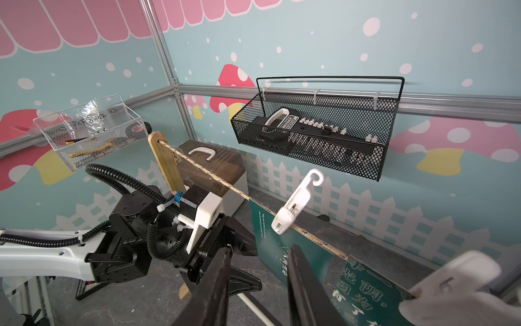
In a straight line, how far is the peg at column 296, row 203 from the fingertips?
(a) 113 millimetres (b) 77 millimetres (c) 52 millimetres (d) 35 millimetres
b
